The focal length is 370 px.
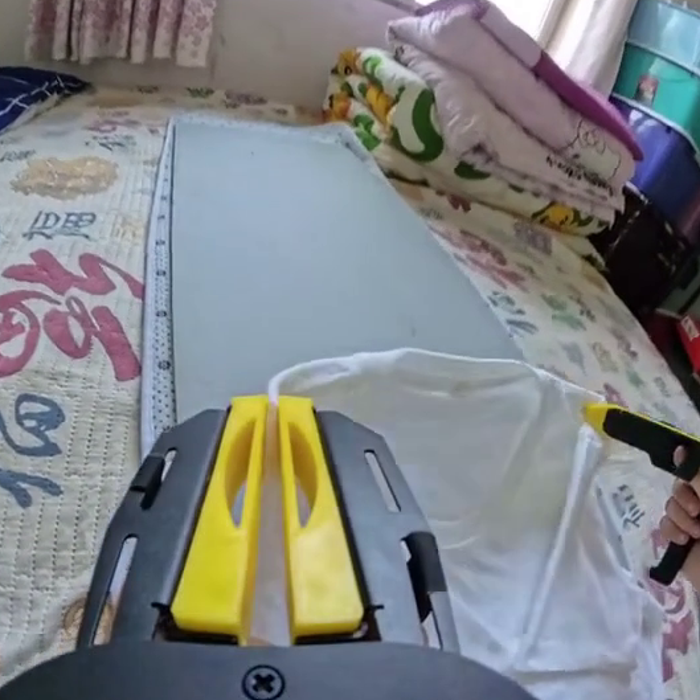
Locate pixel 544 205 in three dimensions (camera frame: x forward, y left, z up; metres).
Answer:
(1.056, -0.615, 0.448)

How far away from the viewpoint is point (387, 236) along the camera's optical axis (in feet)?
2.072

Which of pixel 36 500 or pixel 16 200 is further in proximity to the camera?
pixel 16 200

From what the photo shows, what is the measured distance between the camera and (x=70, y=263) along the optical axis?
1.115 feet

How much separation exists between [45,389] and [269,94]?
144.0 centimetres

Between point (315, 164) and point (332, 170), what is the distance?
4.0 centimetres

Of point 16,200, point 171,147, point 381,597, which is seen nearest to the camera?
point 381,597

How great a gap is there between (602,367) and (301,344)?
662 mm

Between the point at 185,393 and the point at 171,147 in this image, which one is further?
the point at 171,147

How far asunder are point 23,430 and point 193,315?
0.628 ft

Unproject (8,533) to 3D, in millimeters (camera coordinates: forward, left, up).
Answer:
(163, 235, -127)

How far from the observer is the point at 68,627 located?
0.479 feet

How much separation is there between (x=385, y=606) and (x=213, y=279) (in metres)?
0.386

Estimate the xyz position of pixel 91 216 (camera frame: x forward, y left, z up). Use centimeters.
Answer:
(41.2, 34.2, 19.7)

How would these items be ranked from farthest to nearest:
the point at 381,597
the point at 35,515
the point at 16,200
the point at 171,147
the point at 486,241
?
the point at 486,241, the point at 171,147, the point at 16,200, the point at 35,515, the point at 381,597

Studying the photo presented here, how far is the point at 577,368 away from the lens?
2.054 ft

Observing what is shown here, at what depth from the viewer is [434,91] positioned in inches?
31.08

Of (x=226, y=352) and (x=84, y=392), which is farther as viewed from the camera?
(x=226, y=352)

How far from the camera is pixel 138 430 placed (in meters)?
0.261

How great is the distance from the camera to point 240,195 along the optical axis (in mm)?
556

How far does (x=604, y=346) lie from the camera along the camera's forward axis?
2.540 ft

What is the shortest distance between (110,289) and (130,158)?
1.383 feet

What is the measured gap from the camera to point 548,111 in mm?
844
